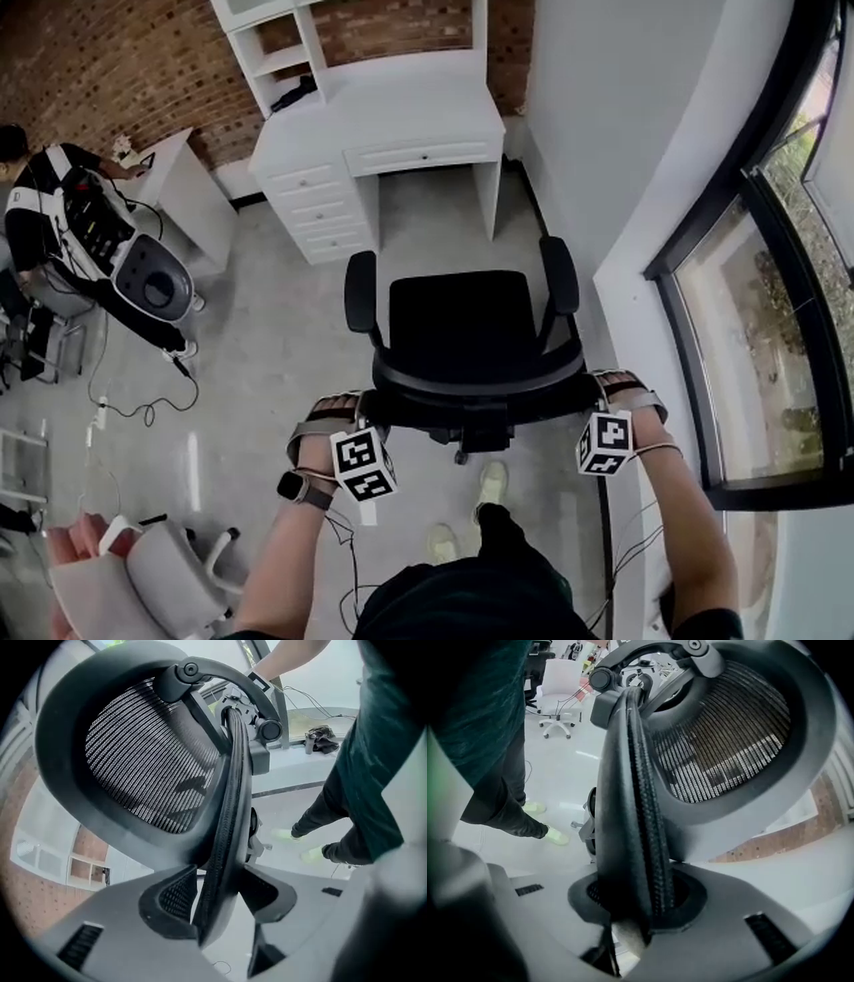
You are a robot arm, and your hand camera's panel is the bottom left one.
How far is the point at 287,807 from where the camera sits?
95.8 cm

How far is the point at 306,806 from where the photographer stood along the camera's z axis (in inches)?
33.83

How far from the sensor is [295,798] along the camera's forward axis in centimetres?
93.5

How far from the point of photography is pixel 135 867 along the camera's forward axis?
70.9cm

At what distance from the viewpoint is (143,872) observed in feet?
2.477

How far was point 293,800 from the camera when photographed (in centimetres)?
94.2
